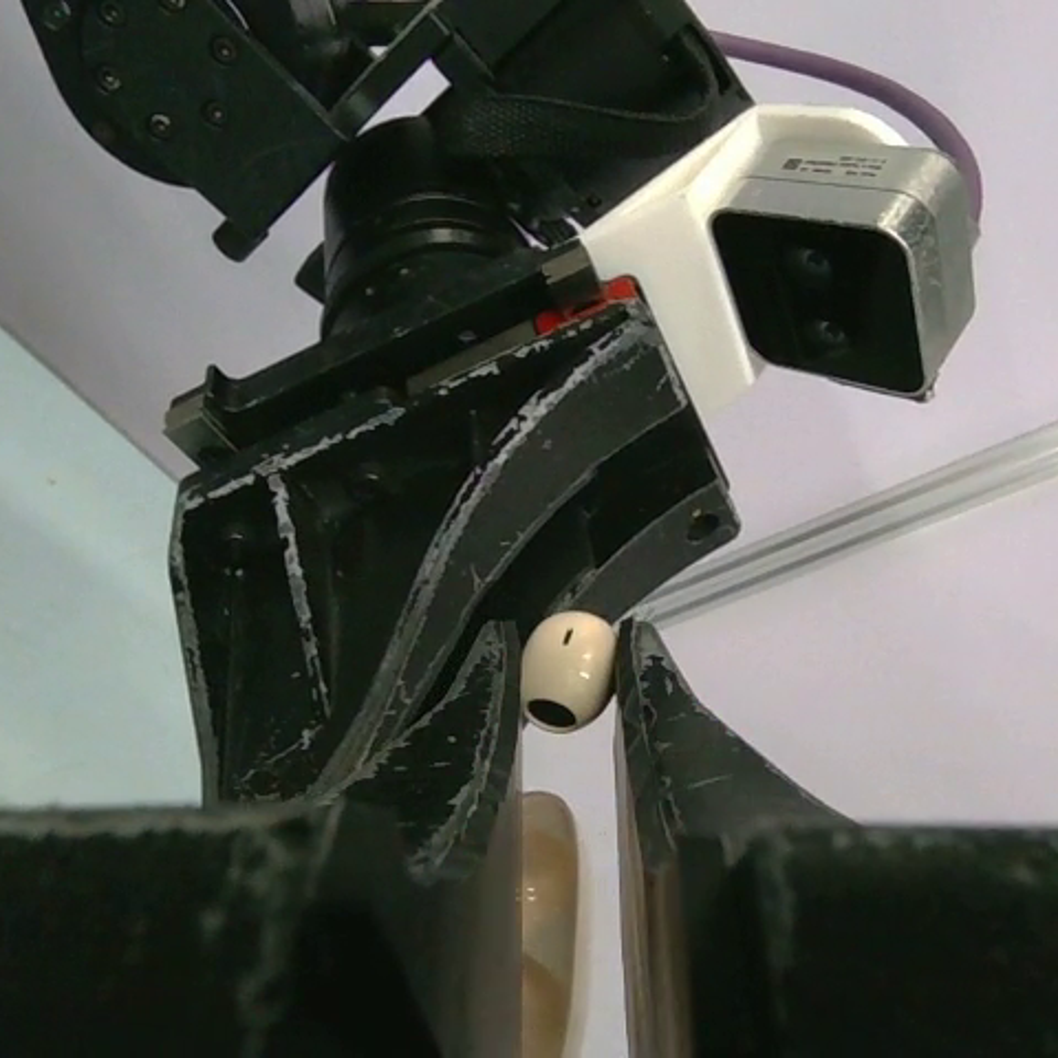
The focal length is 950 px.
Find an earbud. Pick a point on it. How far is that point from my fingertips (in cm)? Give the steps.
Where the fingertips would meet: pixel (573, 642), depth ≈ 14.9 cm
Earbud: pixel (571, 640), depth ≈ 13.9 cm
Forward = object depth - fingertip depth = 13.9 - 14.9 = -1.0 cm
Right of the fingertips ≈ 0.0 cm
Down from the fingertips ≈ -0.1 cm
Total distance = √(forward² + right² + down²) = √((-1.0)² + 0.0² + (-0.1)²) = 1.0 cm
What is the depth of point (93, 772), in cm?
51.0
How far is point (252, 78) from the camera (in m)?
0.21
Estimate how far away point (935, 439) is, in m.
0.81
